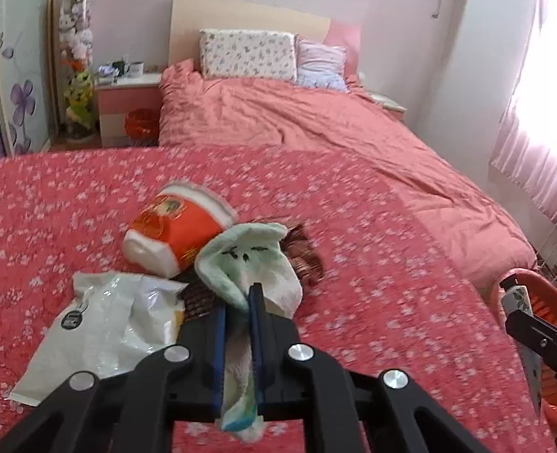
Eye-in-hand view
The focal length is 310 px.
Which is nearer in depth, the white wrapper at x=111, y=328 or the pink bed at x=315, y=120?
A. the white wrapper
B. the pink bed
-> A.
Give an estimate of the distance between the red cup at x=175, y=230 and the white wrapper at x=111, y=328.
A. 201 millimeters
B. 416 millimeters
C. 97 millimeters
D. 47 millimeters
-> C.
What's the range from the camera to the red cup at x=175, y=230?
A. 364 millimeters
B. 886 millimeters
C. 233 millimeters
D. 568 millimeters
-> C.
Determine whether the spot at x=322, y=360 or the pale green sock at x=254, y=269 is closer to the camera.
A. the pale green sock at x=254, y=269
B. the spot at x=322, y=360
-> B.
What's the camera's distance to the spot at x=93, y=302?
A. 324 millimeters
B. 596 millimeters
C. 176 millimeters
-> C.
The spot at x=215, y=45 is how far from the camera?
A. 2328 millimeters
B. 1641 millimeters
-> B.
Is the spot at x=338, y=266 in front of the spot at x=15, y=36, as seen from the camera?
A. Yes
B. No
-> A.
